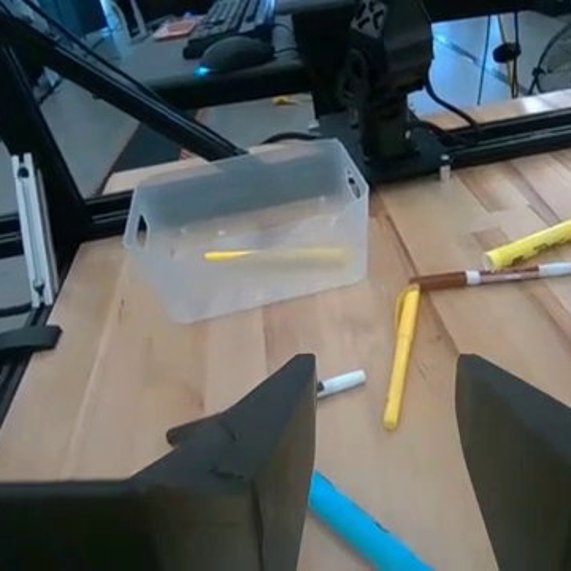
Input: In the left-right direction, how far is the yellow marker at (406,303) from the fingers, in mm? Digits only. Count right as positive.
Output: 40
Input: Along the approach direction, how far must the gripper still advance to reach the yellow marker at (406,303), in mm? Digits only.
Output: 280
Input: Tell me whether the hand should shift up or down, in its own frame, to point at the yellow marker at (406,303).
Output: down
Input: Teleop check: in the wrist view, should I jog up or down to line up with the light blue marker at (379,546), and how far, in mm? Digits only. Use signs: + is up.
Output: -152
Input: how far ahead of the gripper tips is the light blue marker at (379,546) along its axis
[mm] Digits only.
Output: 96
